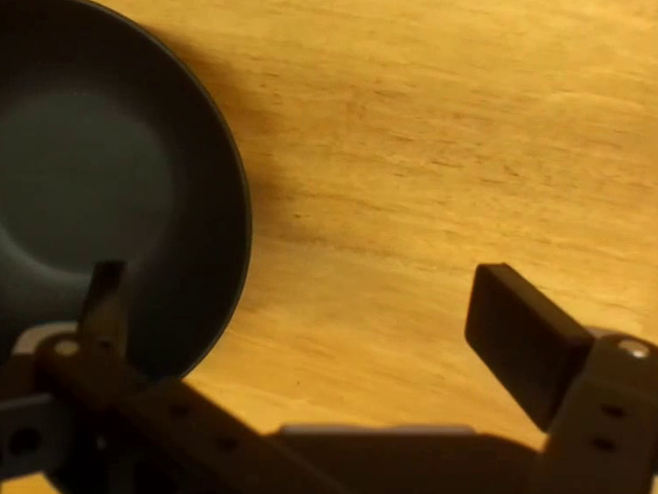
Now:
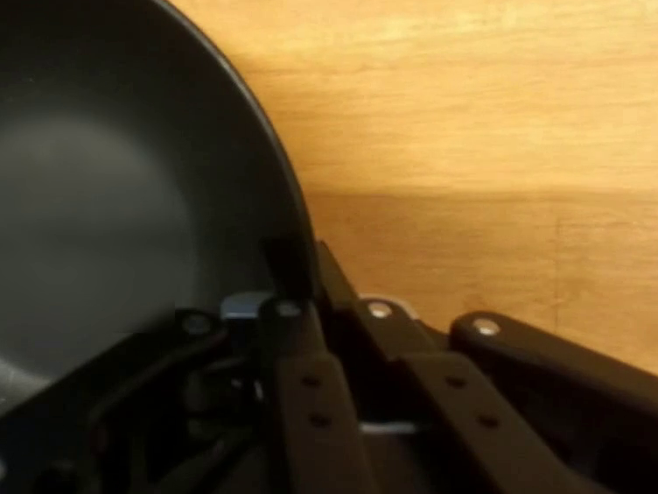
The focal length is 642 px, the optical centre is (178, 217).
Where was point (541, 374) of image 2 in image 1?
on the gripper
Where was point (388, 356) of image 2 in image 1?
on the gripper
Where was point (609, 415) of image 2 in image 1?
on the gripper
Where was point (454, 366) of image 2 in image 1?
on the gripper
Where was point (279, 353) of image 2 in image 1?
on the gripper
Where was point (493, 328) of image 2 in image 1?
on the gripper
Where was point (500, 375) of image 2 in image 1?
on the gripper
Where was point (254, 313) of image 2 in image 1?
on the gripper
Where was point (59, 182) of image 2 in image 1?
out of view
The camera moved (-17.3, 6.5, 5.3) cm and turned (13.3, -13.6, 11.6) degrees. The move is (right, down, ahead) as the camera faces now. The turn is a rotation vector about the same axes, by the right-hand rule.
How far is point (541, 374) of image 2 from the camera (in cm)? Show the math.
Match in image 1: it moves with the camera, so can't triangulate
Depth by eye ≈ 10.8 cm
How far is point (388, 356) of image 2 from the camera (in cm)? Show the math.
Match in image 1: it moves with the camera, so can't triangulate
Depth by eye ≈ 11.0 cm
